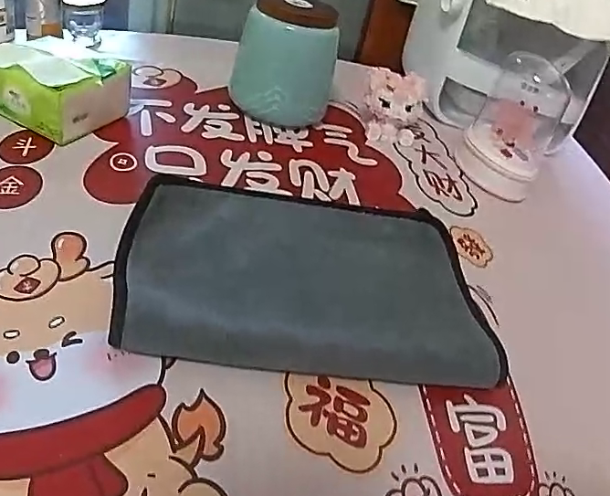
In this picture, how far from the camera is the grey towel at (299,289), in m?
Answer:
Approximately 0.424 metres.
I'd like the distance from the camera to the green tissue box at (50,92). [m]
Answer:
Estimated at 0.474 metres.
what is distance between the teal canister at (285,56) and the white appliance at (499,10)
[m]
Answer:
~0.318 metres
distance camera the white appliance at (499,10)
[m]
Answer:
Approximately 0.666 metres.
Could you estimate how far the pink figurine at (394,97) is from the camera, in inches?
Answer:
The depth is 25.3 inches.
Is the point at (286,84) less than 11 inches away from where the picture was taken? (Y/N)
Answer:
N
